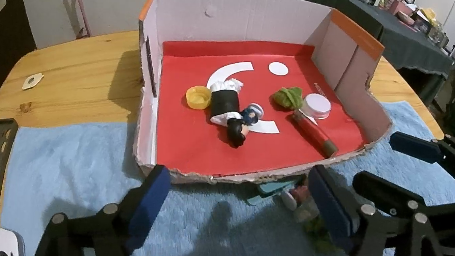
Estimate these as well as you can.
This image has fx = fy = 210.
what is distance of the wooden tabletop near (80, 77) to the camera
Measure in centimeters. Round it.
26

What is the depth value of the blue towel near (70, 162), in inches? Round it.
6

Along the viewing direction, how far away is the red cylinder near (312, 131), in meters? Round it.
0.23

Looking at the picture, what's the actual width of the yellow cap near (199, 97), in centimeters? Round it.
3

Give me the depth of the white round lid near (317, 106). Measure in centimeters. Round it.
26

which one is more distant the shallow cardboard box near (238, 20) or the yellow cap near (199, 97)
shallow cardboard box

